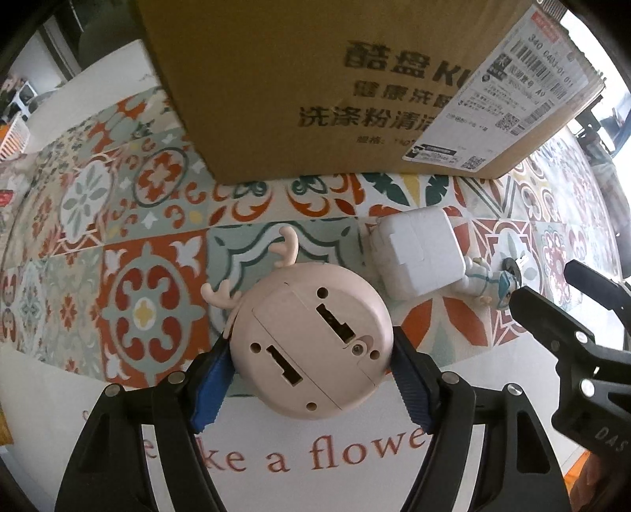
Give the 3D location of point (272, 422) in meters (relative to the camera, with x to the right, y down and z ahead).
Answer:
(-0.023, 0.088, 0.117)

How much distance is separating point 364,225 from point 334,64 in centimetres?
9.7

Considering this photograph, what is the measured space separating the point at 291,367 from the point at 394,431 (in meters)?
0.092

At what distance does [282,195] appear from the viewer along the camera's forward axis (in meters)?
0.146

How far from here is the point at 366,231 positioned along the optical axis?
0.473ft

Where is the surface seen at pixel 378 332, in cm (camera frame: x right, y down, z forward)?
(2.6, 2.6, 9.3)

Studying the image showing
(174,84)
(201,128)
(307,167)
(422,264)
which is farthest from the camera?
(307,167)

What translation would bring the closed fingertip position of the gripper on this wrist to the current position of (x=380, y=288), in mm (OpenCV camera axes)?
(40, -23, 6)

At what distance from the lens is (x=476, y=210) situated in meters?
0.156

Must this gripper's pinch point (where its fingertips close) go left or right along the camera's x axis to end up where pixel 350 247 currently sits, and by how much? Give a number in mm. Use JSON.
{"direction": "right", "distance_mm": 22}

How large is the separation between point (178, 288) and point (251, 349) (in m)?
0.074

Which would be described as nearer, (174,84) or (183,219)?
(174,84)

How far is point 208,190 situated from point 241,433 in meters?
0.154

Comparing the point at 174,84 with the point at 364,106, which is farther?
the point at 364,106

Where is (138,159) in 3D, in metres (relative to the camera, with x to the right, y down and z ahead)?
(-0.145, -0.090, 0.148)

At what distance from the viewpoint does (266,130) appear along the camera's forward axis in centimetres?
9.8

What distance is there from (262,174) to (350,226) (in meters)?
0.062

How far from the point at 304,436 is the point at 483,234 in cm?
18.8

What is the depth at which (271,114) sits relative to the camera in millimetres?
89

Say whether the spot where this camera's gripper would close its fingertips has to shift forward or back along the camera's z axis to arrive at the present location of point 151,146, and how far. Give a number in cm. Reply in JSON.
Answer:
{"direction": "forward", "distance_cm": 2.0}

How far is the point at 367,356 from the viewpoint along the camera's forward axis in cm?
9.1

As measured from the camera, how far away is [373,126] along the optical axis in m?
0.102

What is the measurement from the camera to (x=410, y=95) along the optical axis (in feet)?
0.263

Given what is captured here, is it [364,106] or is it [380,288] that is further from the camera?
[380,288]

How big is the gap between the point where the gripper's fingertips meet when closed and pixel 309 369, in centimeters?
4.3

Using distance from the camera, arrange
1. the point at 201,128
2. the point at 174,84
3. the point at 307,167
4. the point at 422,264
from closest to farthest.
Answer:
the point at 174,84 < the point at 201,128 < the point at 422,264 < the point at 307,167

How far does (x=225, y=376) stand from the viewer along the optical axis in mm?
90
